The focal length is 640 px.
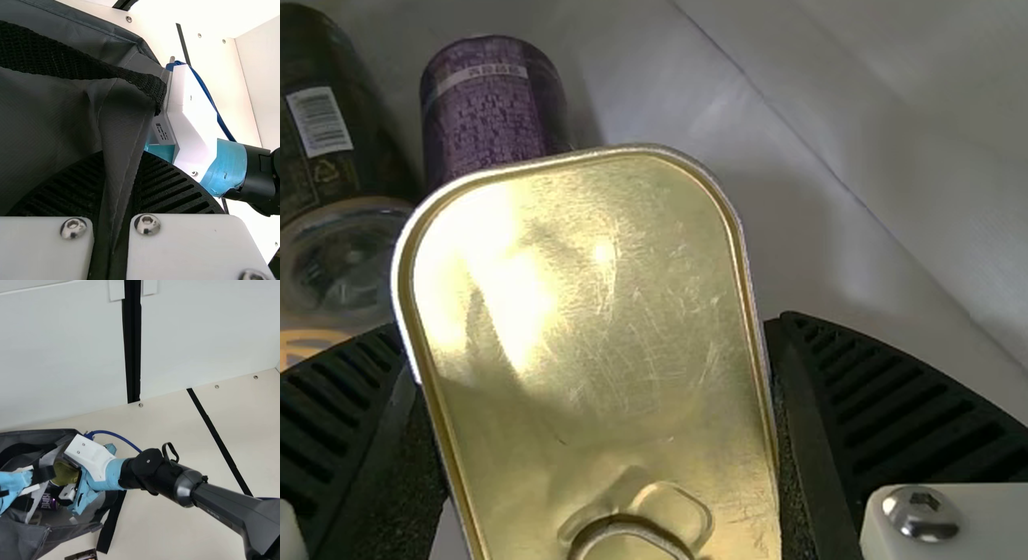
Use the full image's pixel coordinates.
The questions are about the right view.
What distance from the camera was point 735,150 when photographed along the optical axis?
0.256 m

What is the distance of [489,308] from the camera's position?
96 mm

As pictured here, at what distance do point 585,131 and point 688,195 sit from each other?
188 mm

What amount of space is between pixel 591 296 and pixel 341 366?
4.0 cm

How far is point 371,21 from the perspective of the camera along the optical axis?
318 mm

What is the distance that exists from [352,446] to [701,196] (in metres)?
0.060

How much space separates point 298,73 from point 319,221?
7.0cm

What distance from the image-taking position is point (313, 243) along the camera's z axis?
208 millimetres

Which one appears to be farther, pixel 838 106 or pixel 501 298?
pixel 838 106

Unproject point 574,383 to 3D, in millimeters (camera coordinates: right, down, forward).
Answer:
(-12, 16, 97)

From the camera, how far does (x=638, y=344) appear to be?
9.8 centimetres

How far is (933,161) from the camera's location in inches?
9.37

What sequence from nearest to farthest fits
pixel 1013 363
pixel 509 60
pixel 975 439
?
pixel 975 439, pixel 1013 363, pixel 509 60

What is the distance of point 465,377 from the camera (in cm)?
9.6

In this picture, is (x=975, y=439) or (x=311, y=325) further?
(x=311, y=325)

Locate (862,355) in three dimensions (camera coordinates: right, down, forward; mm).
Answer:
(33, 12, 100)

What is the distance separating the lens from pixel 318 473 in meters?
0.078
